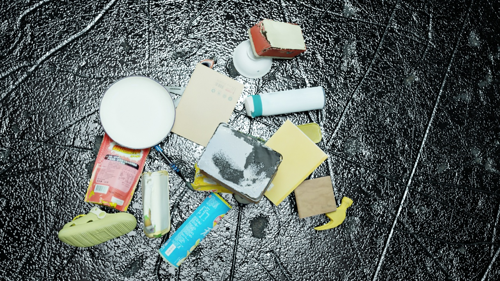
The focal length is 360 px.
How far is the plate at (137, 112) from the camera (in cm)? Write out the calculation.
Edges: (98, 112), (175, 112)
Real size across the view ≈ 20.2 cm
Size in the image = 175 − 98 = 77 px
Distance = focal length × real size / size in the image = 360 × 20.2 / 77 = 94.4 cm
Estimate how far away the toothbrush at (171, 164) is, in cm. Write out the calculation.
Edges: (154, 145), (194, 191)
Real size across the view ≈ 16.4 cm
Size in the image = √((194 − 154)² + (191 − 145)²) = 61 px
Distance = focal length × real size / size in the image = 360 × 16.4 / 61 = 96.8 cm
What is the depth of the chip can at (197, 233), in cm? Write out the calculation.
Edges: (223, 198), (165, 261)
Real size across the view ≈ 22.4 cm
Size in the image = √((223 − 165)² + (261 − 198)²) = 86 px
Distance = focal length × real size / size in the image = 360 × 22.4 / 86 = 93.8 cm
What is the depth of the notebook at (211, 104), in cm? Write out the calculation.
Edges: (222, 73), (189, 140)
Real size across the view ≈ 20.7 cm
Size in the image = √((222 − 189)² + (140 − 73)²) = 75 px
Distance = focal length × real size / size in the image = 360 × 20.7 / 75 = 99.4 cm
